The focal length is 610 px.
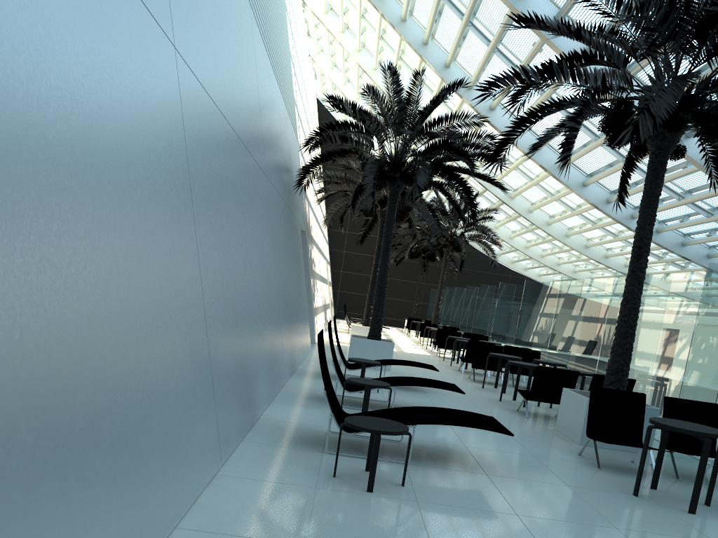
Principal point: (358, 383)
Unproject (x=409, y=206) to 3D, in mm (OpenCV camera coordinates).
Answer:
(1595, -5617, 19454)

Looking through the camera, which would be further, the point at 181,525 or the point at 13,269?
the point at 181,525

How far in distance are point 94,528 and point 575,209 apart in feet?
76.1

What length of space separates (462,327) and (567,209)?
596 centimetres

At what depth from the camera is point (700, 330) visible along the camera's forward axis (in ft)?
26.6

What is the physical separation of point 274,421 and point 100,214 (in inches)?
169

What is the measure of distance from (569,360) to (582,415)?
5.78 metres

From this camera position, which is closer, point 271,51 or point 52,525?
point 52,525

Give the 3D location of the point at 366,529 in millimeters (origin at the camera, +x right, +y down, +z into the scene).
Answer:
(50, 1004, 4161)

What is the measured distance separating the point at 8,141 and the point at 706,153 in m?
10.5

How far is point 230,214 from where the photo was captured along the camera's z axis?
20.8 feet

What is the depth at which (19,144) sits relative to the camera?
228 cm

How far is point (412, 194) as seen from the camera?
12.2m

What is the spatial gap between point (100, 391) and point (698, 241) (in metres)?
20.5

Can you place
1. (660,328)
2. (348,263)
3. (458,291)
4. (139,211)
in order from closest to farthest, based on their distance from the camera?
(139,211)
(660,328)
(458,291)
(348,263)

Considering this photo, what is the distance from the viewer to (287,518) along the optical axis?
13.6 ft

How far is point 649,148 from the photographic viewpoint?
330 inches

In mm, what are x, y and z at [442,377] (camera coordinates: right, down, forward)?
(1927, -109, 14056)

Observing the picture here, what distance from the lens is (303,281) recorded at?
50.3 ft

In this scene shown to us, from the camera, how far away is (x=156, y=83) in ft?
13.4

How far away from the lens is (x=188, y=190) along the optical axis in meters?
4.69

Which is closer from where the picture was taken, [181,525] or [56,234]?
[56,234]

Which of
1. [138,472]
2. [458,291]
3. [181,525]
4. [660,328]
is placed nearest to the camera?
[138,472]
